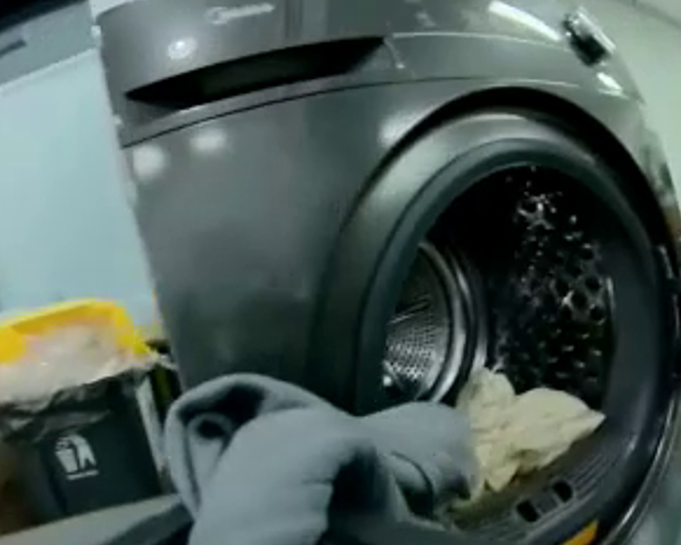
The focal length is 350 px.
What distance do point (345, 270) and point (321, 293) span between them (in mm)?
21

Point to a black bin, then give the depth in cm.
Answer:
(78, 440), 55.9 cm

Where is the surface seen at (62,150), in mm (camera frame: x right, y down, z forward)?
(-1180, -594, 1223)

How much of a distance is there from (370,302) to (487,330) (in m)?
0.636

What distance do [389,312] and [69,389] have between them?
0.687m

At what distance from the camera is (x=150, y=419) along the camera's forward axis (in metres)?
0.710

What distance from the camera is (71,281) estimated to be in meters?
1.187

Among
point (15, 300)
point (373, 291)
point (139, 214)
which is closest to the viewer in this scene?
point (139, 214)

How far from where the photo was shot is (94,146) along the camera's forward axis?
126.6 centimetres

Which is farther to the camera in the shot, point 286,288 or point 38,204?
point 38,204

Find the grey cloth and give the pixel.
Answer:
[265,532]

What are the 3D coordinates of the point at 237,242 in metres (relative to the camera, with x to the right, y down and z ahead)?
(-0.059, -0.019, 0.200)

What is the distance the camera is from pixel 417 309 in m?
0.776

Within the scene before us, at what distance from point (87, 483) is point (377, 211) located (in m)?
0.834

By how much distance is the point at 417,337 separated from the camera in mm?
770

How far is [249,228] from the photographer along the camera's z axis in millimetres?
202

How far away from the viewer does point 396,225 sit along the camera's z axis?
24.5 cm

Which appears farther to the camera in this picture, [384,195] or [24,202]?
[24,202]

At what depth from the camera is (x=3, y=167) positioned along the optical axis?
3.712 feet
